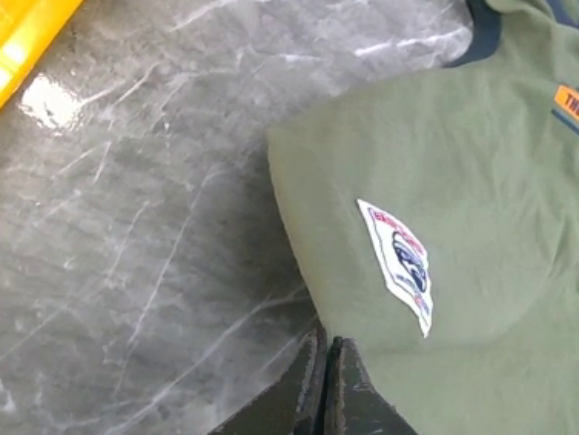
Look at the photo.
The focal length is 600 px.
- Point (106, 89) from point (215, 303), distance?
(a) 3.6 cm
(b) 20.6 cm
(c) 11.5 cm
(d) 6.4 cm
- c
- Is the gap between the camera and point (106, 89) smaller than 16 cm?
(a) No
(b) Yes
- a
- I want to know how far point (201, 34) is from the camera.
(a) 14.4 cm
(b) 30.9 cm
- b
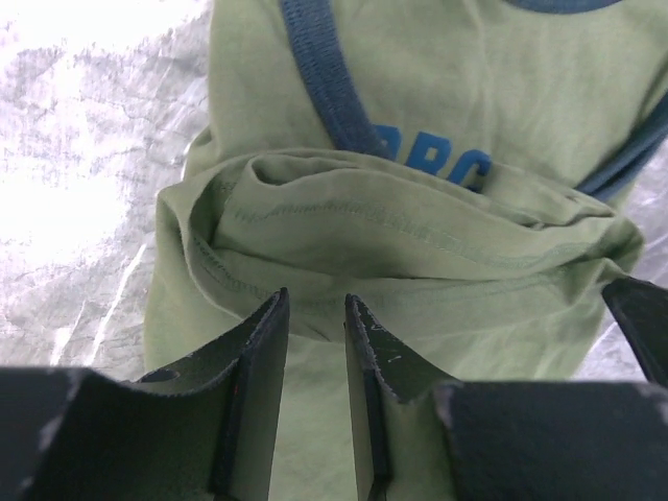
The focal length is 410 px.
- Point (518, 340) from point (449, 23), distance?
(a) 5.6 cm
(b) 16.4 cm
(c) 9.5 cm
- b
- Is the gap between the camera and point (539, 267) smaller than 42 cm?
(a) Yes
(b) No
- a
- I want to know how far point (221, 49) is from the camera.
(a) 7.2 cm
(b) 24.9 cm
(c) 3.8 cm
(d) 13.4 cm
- d
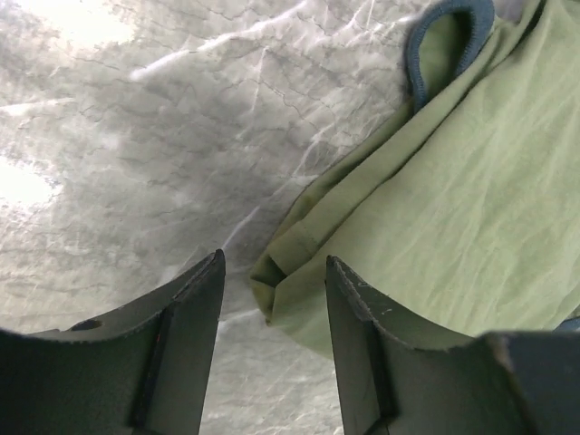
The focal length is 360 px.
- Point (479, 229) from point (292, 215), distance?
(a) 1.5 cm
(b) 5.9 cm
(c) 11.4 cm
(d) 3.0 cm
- c
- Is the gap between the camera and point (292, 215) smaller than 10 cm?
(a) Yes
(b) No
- b
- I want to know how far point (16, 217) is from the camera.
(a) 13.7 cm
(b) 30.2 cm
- a
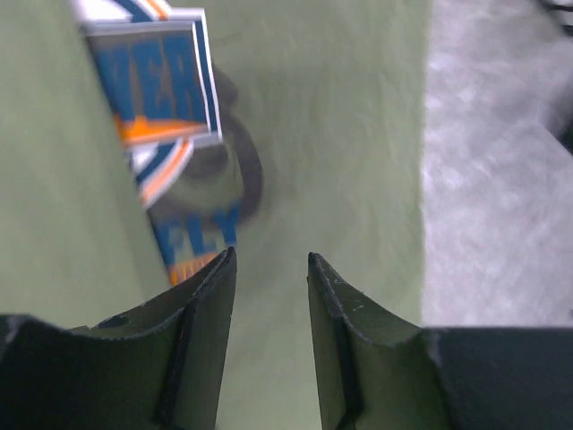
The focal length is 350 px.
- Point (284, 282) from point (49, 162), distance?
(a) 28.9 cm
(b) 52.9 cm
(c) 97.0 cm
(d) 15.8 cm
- d
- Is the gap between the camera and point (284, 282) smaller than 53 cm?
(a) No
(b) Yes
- b
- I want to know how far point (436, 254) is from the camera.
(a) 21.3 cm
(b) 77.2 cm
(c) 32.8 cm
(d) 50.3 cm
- c
